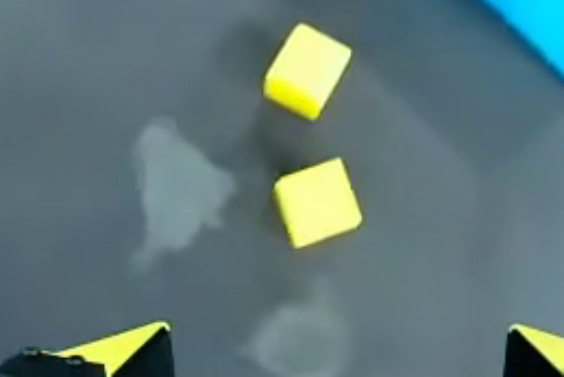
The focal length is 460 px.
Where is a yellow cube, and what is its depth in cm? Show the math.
Location: (308, 66)
Endpoints: (278, 56), (333, 86)
Span in the image = √((333 - 278)² + (86 - 56)²) = 63 px
Real span ≈ 3.0 cm
Depth = focal length · real span / span in the image = 460 · 3.0 / 63 = 21.9 cm
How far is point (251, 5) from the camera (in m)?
0.244
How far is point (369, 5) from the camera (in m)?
0.255
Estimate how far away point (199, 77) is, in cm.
23.3
